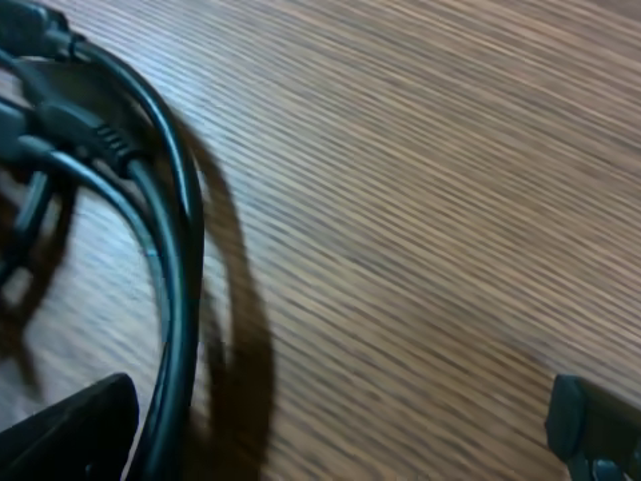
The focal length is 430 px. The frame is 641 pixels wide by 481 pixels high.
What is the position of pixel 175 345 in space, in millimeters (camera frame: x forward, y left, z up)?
(91, 30, -21)

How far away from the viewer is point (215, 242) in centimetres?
11.5

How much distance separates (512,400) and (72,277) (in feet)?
0.374

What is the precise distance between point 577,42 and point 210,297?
0.403ft

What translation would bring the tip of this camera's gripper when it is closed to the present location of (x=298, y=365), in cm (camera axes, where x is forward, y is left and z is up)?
(1.0, 1.1, 0.5)

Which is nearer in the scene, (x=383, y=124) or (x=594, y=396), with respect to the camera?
(x=594, y=396)

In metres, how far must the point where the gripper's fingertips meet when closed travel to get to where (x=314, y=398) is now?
0.011

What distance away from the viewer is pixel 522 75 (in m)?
0.116

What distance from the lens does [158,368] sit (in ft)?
0.356

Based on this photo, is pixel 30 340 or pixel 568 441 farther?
pixel 30 340

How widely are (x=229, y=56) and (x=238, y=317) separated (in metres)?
0.076

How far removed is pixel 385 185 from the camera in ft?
0.372

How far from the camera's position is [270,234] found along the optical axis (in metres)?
0.114

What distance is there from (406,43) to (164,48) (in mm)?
72

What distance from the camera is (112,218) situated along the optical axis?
0.120m

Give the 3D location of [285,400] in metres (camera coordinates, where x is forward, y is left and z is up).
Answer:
(0.103, 0.008, -0.038)

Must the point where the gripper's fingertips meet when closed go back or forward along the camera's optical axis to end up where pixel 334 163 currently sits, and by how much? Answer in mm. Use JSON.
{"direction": "forward", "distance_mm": 22}

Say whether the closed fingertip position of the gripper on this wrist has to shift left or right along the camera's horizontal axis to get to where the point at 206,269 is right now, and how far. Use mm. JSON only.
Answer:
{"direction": "left", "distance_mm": 35}

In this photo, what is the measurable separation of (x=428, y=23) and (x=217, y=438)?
0.410 feet

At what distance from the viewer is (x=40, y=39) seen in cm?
12.7

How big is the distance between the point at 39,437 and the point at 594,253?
0.119m

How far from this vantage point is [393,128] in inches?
4.60

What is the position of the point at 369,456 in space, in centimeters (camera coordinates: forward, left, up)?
(9.8, -1.1, -4.9)

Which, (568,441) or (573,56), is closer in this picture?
(568,441)

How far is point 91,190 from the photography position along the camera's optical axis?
12.3cm
